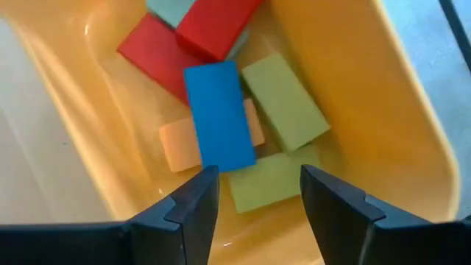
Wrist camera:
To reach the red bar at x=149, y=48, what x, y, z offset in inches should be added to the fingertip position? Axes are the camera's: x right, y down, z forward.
(-2.6, -2.8, 1.5)

